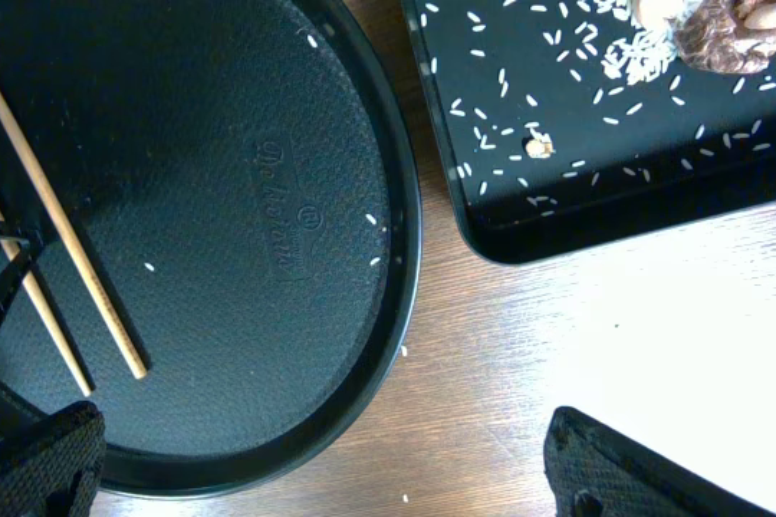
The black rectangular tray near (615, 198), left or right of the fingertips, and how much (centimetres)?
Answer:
right by 14.8
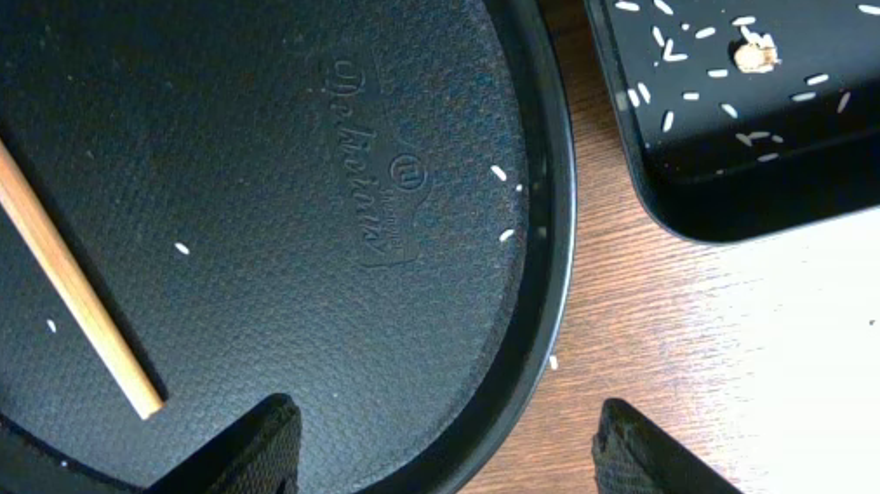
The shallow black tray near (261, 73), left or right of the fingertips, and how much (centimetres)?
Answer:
left by 6.9
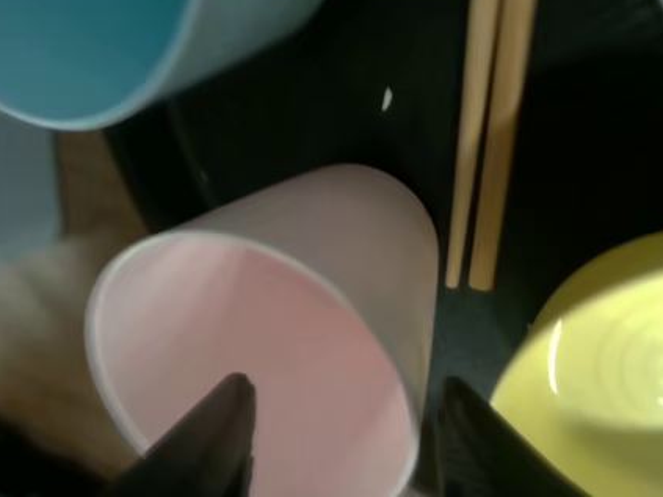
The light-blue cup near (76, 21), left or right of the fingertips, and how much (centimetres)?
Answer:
left by 5.8
